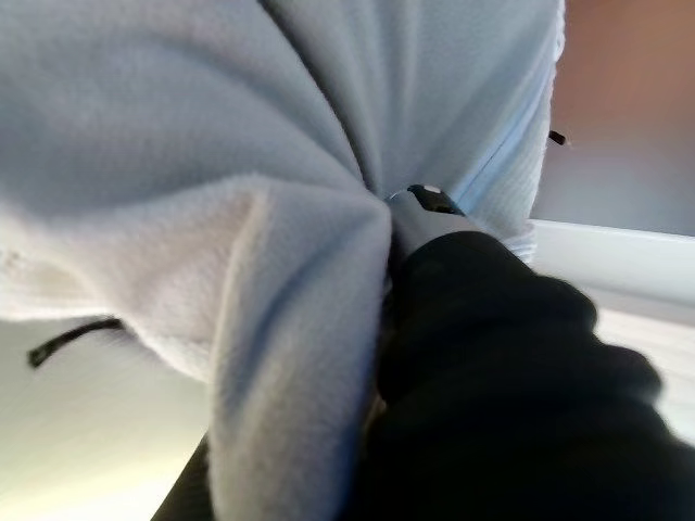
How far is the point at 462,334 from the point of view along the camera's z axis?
0.164 ft

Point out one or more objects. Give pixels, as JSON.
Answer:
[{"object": "fabric", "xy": [217, 164]}]

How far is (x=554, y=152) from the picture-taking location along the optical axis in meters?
0.646

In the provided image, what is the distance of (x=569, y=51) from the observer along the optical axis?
67.0cm
